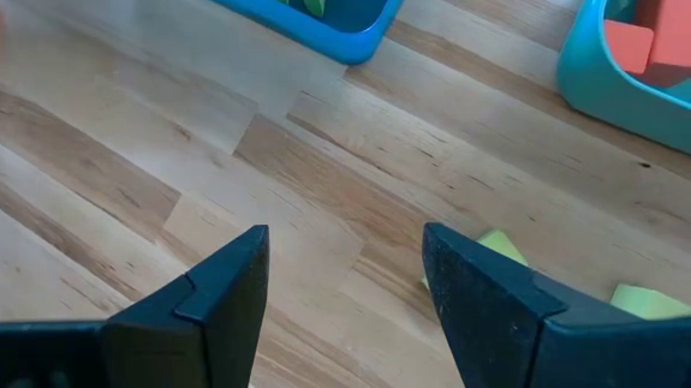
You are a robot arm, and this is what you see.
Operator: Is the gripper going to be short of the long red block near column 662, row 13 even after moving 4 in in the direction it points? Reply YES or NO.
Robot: YES
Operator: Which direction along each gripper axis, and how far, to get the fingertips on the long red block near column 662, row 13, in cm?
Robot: 20.1 to the right, 6.4 up and 16.0 forward
